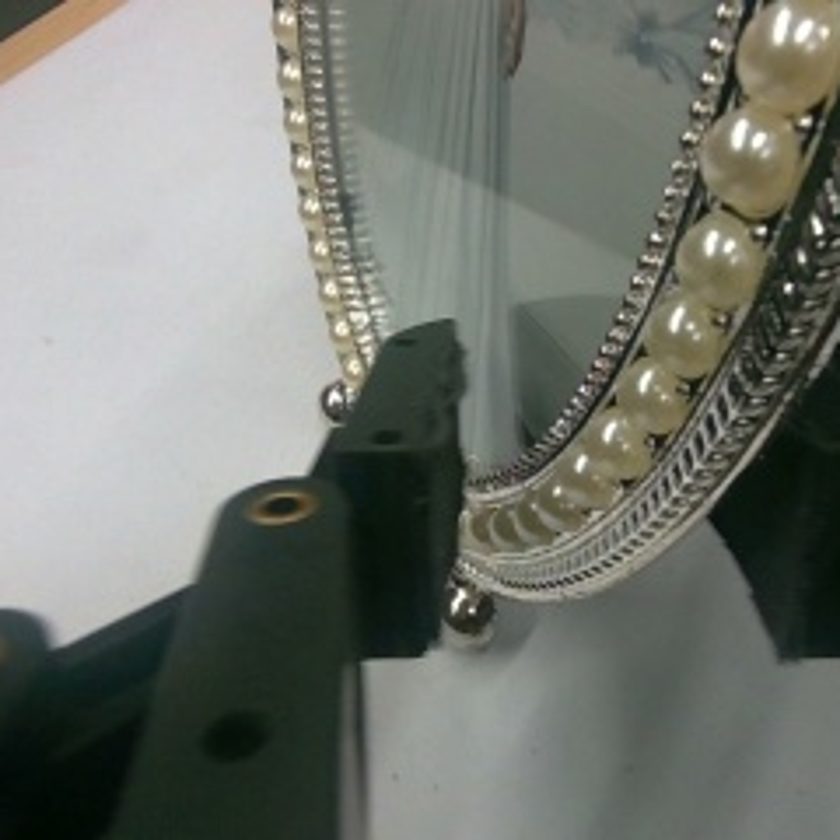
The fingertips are 4.3 cm off the work surface.
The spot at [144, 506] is 0.0 cm above the work surface.
